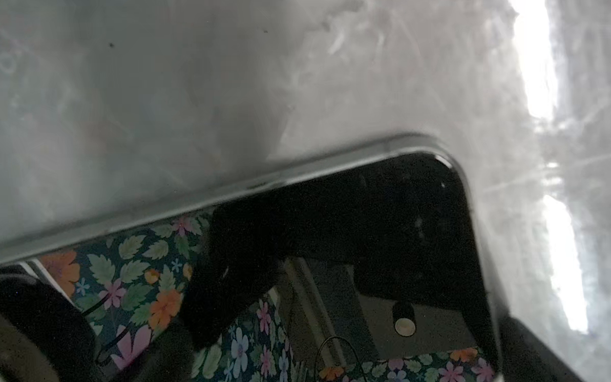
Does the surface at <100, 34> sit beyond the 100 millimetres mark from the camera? No
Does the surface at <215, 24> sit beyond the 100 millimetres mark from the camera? No
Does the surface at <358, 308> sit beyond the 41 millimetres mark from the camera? Yes
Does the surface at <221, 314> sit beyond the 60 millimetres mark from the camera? Yes
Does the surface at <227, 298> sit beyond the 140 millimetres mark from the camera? No
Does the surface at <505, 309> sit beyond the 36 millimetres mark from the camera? Yes
